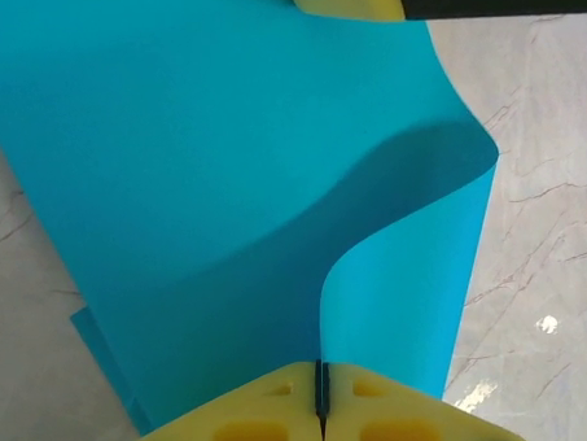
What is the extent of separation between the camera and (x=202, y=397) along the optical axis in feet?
0.324

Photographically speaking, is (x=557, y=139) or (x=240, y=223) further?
(x=557, y=139)

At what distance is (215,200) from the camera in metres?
0.098

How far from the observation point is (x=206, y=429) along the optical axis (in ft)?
0.228

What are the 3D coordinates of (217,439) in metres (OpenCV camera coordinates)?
(-0.010, 0.029, 0.070)

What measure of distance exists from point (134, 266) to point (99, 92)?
3.1 centimetres

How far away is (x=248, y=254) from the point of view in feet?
0.332

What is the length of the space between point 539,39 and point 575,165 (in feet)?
0.138

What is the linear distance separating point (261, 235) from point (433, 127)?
0.051 m

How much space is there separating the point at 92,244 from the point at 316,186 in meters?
0.045

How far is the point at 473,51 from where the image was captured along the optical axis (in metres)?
0.133

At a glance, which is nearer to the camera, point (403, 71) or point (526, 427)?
point (403, 71)

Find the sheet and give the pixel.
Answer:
(198, 147)

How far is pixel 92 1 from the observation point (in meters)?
0.085

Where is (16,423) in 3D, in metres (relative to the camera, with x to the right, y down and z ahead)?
(-0.045, 0.033, 0.086)

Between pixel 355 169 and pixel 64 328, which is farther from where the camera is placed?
pixel 355 169

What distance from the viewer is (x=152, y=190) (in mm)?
92

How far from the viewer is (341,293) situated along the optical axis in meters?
0.109
